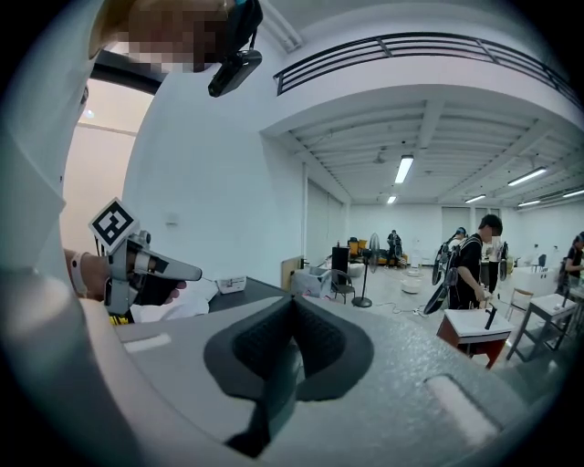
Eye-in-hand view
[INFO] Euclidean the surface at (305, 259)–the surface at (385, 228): 13.7 feet
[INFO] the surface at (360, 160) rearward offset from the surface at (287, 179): 1.3 feet
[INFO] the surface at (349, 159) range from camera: 8.1 feet
